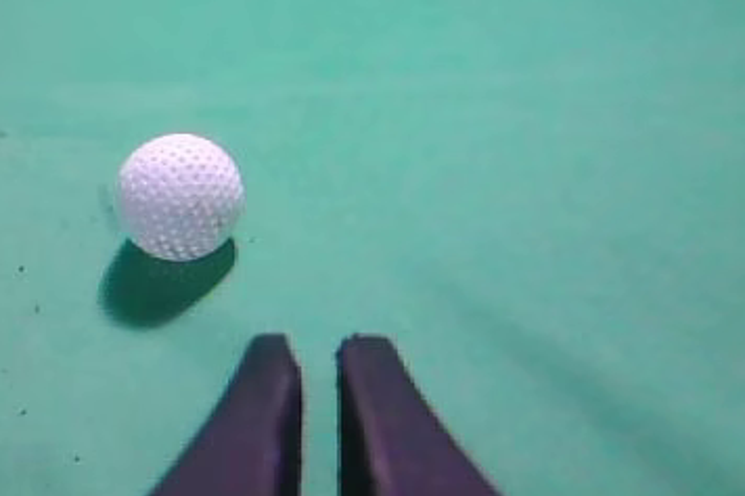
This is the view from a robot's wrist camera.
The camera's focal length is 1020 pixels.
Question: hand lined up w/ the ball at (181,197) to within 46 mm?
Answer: No.

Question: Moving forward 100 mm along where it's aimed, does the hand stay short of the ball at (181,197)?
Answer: Yes.

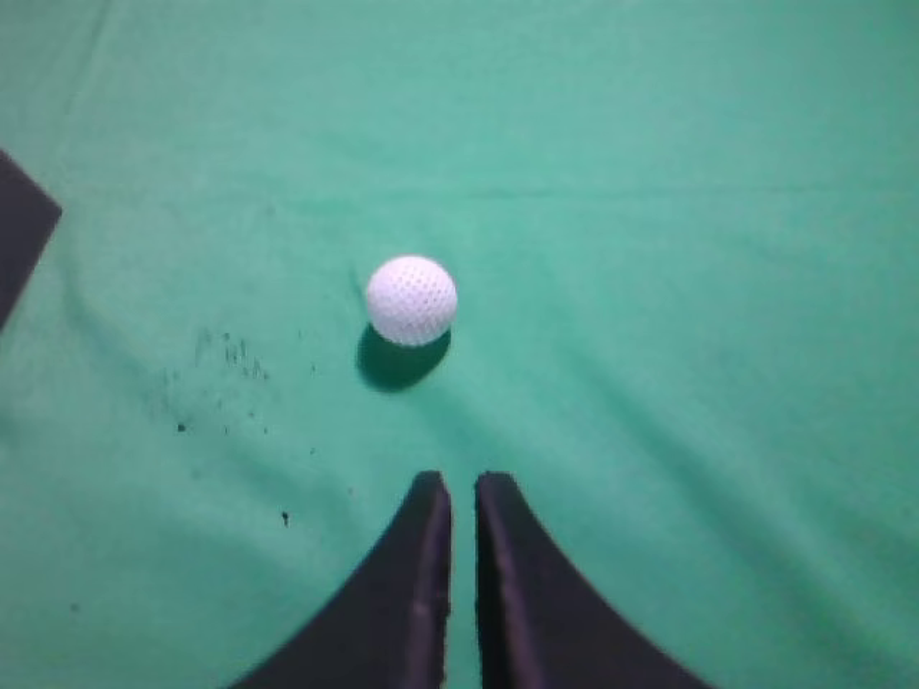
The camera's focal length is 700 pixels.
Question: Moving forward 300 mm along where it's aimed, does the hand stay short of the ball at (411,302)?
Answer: No.

